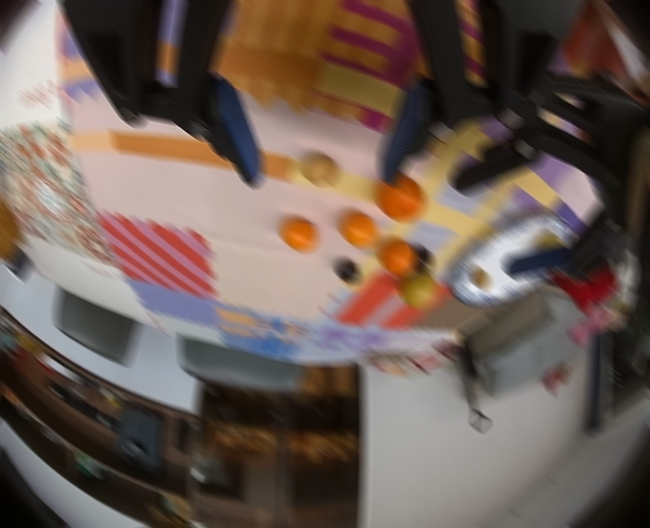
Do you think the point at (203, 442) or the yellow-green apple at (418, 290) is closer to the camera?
yellow-green apple at (418, 290)

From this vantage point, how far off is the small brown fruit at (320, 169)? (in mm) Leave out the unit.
186

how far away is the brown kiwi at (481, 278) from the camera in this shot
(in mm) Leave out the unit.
292

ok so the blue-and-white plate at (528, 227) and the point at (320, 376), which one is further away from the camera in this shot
point at (320, 376)

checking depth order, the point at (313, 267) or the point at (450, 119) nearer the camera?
point at (450, 119)

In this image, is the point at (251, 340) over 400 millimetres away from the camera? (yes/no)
yes

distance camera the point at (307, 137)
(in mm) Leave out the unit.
186

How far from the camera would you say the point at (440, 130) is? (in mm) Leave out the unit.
74

